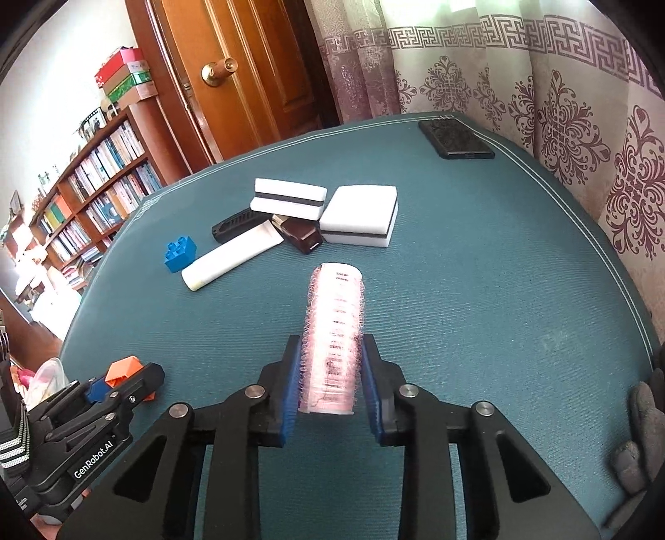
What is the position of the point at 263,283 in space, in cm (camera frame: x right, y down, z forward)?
(-5.4, 0.5, 20.8)

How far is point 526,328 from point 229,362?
0.202 m

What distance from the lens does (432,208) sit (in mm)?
217

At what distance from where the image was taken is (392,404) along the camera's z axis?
7.3 cm

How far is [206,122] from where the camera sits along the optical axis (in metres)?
0.471

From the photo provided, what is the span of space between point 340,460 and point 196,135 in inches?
54.47

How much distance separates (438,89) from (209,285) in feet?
1.762

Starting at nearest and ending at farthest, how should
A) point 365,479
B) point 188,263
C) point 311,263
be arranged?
point 365,479 < point 311,263 < point 188,263

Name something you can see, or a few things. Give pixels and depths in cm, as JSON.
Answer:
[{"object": "brown bottle", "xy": [301, 235], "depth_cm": 20.5}, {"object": "black comb", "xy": [237, 224], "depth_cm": 24.8}, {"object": "pink hair roller", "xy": [336, 328], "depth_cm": 11.0}, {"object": "black phone", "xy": [455, 139], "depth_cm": 29.1}, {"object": "white tube", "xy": [231, 260], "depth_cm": 22.0}]

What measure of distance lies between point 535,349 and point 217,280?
262 mm

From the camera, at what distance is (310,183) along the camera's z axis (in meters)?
0.302

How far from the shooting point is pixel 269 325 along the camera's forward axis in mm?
179

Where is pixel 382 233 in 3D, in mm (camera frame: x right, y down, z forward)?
(40, -33, 185)

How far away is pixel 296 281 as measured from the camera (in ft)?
0.656

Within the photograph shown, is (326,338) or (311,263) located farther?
(311,263)

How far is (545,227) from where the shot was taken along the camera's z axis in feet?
0.549

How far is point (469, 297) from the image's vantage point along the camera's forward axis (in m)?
0.151

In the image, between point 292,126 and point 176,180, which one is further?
point 176,180
